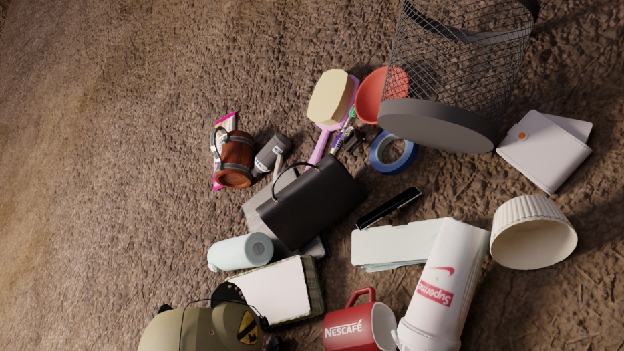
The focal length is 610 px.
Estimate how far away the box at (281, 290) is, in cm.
116.1
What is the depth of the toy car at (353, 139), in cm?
117.1
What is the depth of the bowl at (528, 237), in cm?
86.5
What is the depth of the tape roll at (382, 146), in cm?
112.6
